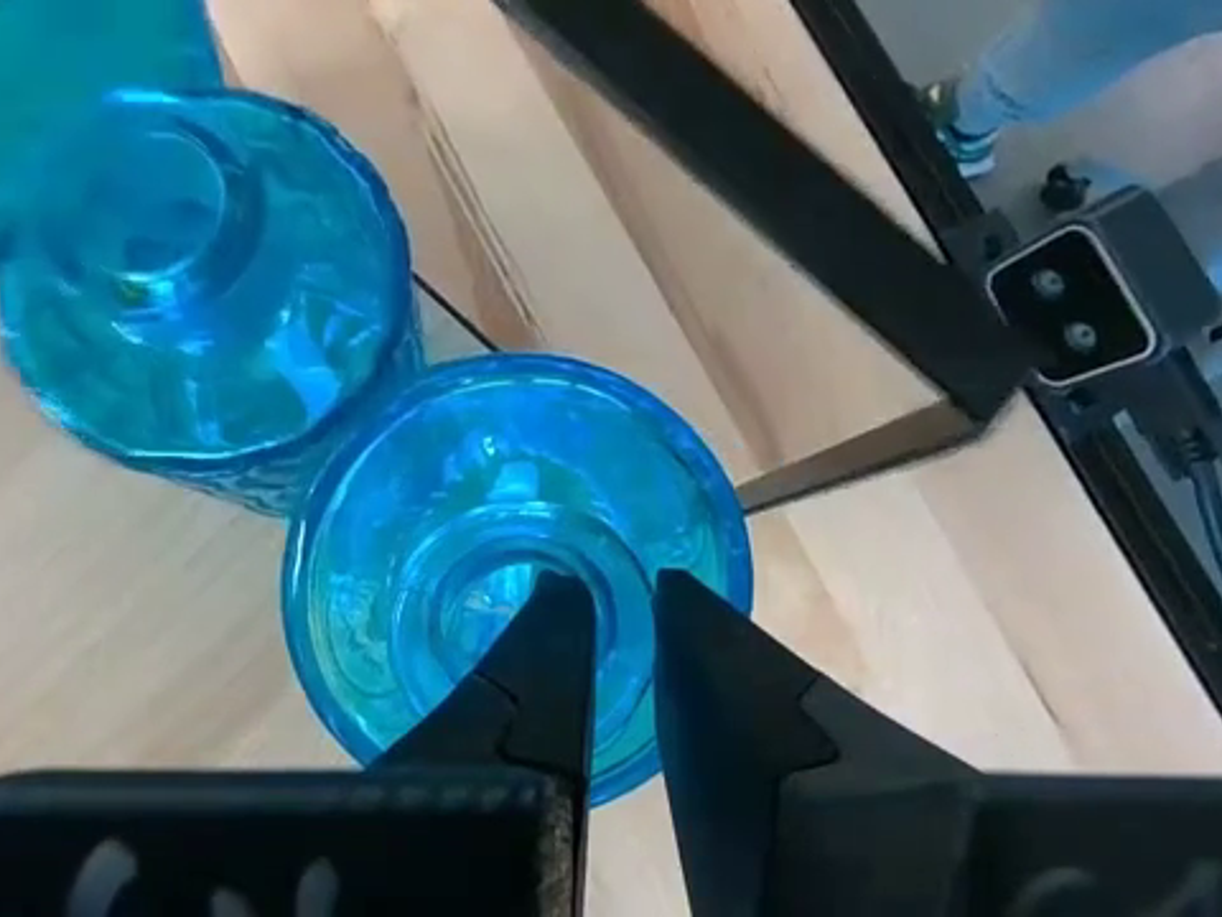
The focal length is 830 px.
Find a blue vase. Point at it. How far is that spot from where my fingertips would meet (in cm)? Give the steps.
Where the fingertips would meet: pixel (631, 609), depth ≈ 11.0 cm
Blue vase: pixel (212, 329), depth ≈ 12.1 cm
Ahead = object depth − fingertip depth = 12.1 − 11.0 = 1.1 cm
Right of the fingertips ≈ -6.1 cm
Down from the fingertips ≈ -3.9 cm
Total distance = √(ahead² + right² + down²) = √(1.1² + (-6.1)² + (-3.9)²) = 7.3 cm
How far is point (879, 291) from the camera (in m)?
0.080
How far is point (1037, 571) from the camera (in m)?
0.266
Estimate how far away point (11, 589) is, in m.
0.195
